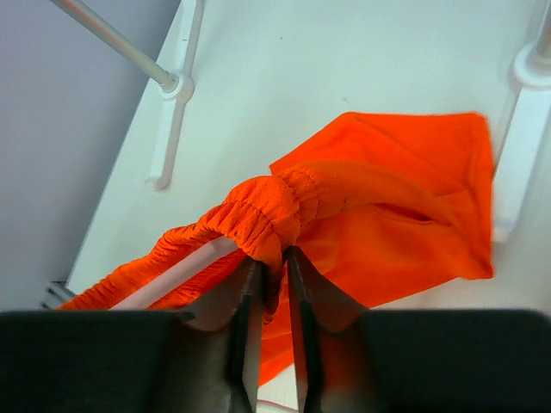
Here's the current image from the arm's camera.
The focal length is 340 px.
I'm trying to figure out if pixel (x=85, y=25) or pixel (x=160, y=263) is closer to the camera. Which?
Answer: Pixel (x=160, y=263)
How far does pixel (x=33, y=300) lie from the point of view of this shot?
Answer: ~0.623 m
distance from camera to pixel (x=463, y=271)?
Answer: ~0.318 m
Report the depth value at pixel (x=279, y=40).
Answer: ~0.520 m
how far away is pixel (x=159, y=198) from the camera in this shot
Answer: ~0.561 m
